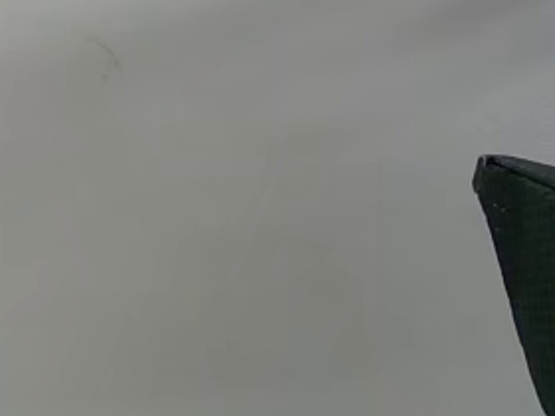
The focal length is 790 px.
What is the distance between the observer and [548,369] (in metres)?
0.09

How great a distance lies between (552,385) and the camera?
8.9 cm

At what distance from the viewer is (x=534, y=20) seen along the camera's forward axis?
0.796ft

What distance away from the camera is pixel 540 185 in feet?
0.30

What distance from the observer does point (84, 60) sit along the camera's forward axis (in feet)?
0.82
